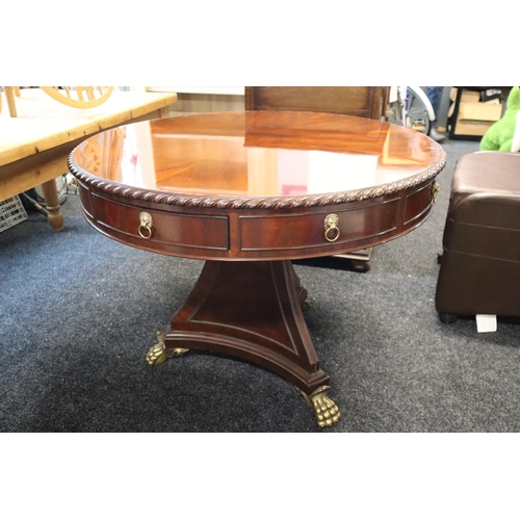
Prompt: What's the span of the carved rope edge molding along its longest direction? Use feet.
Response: 3 feet

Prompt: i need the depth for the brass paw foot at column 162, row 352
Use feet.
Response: 8 feet

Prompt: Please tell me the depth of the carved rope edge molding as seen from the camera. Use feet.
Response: 6 feet

